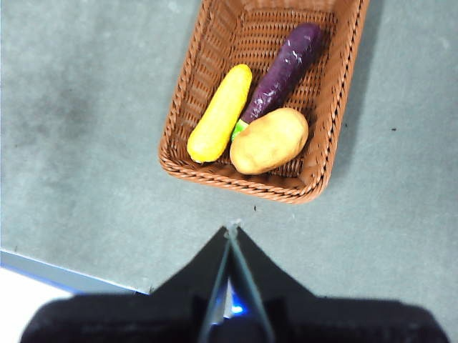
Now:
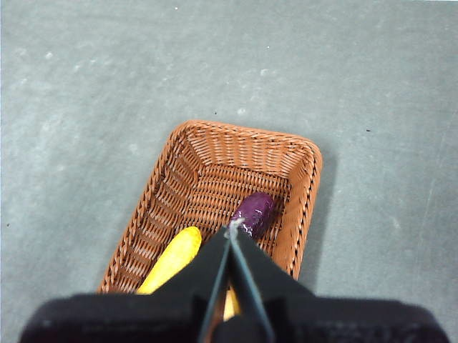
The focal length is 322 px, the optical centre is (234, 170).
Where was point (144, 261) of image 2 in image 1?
[201, 100]
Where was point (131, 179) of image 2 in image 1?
[175, 36]
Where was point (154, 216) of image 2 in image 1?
[205, 58]
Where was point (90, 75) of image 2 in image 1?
out of view
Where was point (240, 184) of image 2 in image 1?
[284, 24]
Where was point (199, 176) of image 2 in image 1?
[242, 21]
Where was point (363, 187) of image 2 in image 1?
[413, 12]
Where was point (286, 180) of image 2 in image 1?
[332, 14]
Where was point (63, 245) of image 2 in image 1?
[125, 101]
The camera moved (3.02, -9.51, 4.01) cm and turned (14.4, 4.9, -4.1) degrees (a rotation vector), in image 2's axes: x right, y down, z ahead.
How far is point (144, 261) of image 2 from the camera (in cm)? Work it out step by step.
Same point in image 1: (201, 100)
Lens distortion: small
Without the rotation = (201, 100) rotated by (-14.4, -4.9, 4.1) degrees = (176, 179)
Disparity in y = 179 - 261 = -82 px
Pixels from centre = 179 - 170 = 9 px
Depth = (focal length * move down - pixels from centre * move ahead) / disparity = (322 * (-9.51) - 9 * 4.01) / (-82) = (-3062.22 - 36.09) / (-82) = -3098.31 / (-82) = 37.8 cm
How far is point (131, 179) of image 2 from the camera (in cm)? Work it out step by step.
Same point in image 1: (175, 36)
Lens distortion: small
Without the rotation = (175, 36) rotated by (-14.4, -4.9, 4.1) degrees = (158, 118)
Disparity in y = 118 - 179 = -61 px
Pixels from centre = 118 - 170 = -52 px
Depth = (focal length * move down - pixels from centre * move ahead) / disparity = (322 * (-9.51) - (-52) * 4.01) / (-61) = (-3062.22 - (-208.52)) / (-61) = -2853.7 / (-61) = 46.8 cm
